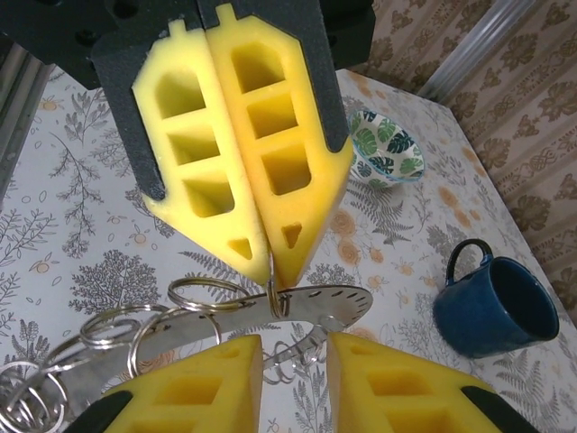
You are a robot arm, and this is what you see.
If the gripper were to line up with the blue mug @ (496, 311), would it shift left or right? right
Moving forward 360 mm along where it's aimed, does the hand stay short of the blue mug @ (496, 311)? no
